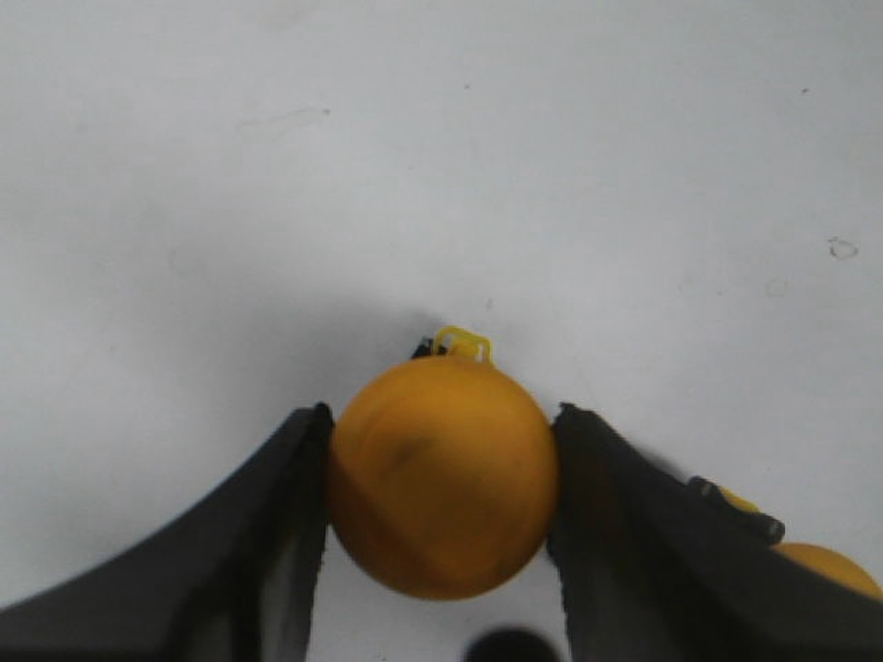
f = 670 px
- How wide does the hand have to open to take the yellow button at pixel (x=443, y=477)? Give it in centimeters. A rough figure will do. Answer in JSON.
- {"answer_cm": 4}
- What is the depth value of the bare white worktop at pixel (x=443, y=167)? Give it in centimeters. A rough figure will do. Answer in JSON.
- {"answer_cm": 19}
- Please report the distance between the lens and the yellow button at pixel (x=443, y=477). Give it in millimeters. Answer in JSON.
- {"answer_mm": 110}
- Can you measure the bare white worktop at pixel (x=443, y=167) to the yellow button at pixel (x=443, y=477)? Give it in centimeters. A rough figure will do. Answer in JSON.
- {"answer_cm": 10}
